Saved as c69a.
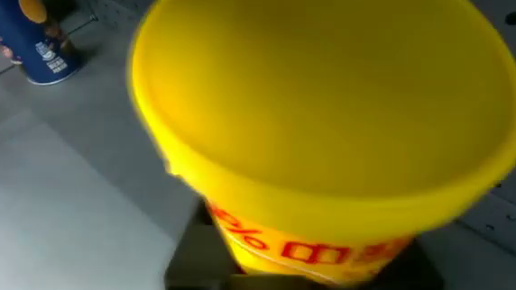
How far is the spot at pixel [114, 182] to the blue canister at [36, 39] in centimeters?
17.9cm.

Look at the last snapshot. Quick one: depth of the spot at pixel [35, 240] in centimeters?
25.2cm.

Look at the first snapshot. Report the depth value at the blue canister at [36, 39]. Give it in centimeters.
31.5cm.

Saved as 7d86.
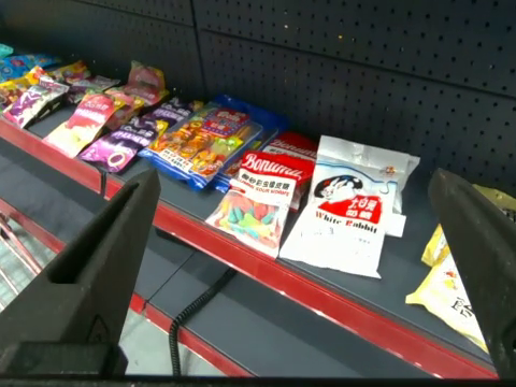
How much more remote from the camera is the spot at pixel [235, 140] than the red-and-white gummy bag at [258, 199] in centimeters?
10.4cm.

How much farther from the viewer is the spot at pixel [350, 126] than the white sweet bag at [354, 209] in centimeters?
14.2cm.

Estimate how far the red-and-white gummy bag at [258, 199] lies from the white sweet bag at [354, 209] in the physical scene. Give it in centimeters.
14.5cm.

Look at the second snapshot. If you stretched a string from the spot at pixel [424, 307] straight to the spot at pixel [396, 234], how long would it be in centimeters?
10.8cm.

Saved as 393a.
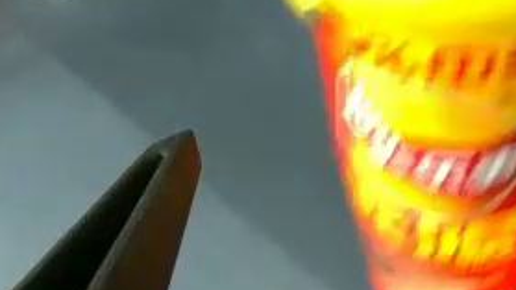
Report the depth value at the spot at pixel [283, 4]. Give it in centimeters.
40.8cm.

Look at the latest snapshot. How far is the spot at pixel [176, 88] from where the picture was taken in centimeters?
38.2cm.

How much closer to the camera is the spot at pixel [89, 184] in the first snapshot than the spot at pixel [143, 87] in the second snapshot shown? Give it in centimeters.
58.8cm.

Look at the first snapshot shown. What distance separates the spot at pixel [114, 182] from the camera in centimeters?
28.2cm.

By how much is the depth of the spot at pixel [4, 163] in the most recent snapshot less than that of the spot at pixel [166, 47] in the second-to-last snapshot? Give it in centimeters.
41.7cm.

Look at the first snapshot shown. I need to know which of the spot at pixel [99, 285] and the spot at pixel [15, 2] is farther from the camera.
The spot at pixel [15, 2].

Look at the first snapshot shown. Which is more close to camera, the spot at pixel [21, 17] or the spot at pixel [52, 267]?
The spot at pixel [52, 267].

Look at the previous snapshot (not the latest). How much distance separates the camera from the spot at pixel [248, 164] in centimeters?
59.2cm.

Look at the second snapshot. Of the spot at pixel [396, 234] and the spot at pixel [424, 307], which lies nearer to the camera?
The spot at pixel [424, 307].

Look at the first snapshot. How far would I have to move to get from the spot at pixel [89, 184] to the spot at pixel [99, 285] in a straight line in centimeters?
9.6cm.

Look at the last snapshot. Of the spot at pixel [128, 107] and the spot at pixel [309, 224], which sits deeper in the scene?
The spot at pixel [128, 107].

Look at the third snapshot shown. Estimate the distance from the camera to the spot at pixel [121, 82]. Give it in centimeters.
39.5cm.

